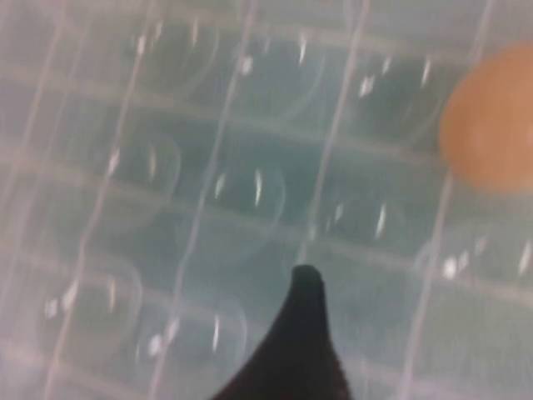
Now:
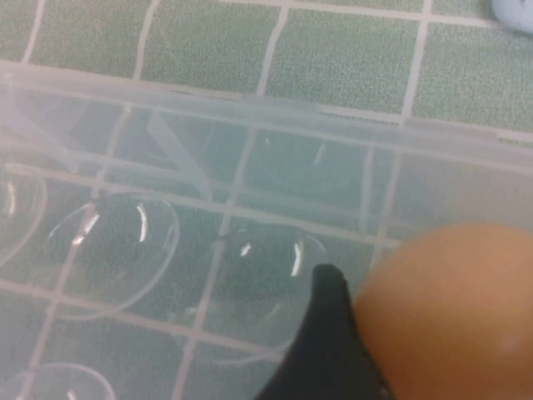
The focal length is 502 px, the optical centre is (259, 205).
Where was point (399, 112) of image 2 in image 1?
out of view
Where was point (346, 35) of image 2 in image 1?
out of view
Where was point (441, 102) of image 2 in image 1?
out of view
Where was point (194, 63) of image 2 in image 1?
out of view
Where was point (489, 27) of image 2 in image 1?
out of view
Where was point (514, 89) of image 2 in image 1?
out of view
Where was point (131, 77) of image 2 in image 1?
out of view
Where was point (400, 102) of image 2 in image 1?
out of view
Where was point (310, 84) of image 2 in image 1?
out of view
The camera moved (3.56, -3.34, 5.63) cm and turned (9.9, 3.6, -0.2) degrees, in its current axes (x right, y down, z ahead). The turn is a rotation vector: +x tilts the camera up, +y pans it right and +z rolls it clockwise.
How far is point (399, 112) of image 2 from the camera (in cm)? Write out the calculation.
In image 1: out of view, so can't triangulate
Estimated depth ≈ 16.1 cm
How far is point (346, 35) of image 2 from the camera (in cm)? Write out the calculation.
In image 1: out of view, so can't triangulate
Estimated depth ≈ 17.3 cm
